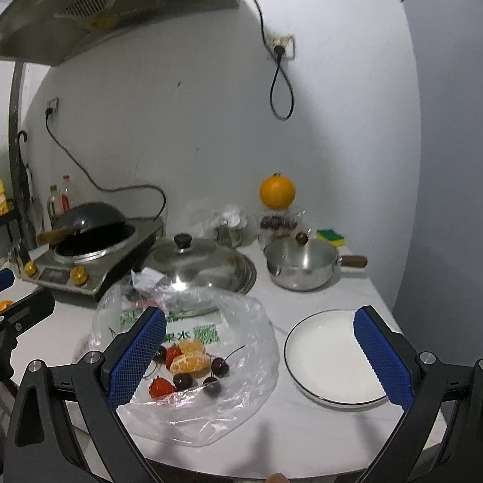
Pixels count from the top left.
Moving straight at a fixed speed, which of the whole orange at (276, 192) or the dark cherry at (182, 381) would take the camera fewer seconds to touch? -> the dark cherry
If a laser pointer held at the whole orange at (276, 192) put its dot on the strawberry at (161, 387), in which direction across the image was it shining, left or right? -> left
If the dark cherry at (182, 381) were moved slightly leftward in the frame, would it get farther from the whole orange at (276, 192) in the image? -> yes
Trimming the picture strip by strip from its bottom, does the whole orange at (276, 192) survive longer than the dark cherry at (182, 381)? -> yes
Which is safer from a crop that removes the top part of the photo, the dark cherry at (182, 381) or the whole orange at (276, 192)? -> the dark cherry
